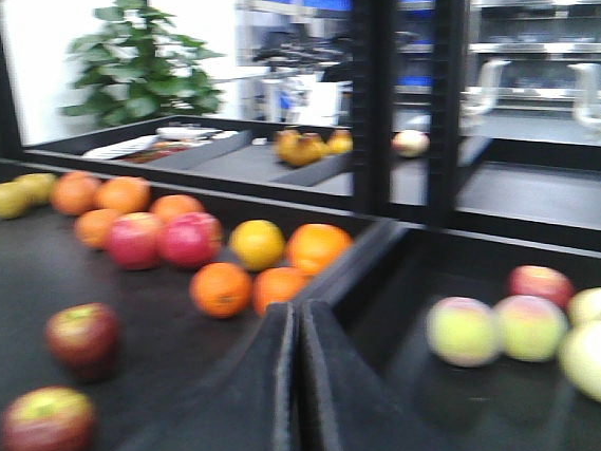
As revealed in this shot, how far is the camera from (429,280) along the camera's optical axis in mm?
831

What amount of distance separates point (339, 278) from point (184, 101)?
2.51m

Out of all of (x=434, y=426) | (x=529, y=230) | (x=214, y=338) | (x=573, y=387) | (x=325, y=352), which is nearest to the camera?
(x=325, y=352)

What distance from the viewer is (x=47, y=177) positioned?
3.956 ft

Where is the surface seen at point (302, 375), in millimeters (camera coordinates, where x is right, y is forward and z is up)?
(0, 105, -30)

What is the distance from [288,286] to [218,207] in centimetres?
43.0

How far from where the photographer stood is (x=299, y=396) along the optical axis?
0.11m

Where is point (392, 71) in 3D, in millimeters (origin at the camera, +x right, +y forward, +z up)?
(155, 880, 261)

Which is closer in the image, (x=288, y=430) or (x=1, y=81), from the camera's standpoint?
(x=288, y=430)

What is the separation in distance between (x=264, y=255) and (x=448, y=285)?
289mm

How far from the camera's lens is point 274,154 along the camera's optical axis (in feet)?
5.63

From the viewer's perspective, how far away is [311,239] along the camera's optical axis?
2.594 ft

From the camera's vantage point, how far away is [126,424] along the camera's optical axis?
1.724ft

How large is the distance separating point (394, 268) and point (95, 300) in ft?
1.46

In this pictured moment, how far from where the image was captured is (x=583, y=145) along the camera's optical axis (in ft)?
4.65

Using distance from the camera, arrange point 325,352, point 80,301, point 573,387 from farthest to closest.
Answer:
point 80,301 → point 573,387 → point 325,352

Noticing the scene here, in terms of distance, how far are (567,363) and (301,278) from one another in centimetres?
31.7

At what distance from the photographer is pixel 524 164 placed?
1522 millimetres

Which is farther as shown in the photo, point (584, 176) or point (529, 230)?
point (584, 176)

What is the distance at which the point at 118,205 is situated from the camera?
105.5cm

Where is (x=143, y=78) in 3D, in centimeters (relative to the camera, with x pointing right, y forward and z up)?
(-85.4, 281.2, 79.7)

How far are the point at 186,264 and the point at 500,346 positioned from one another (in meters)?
0.47
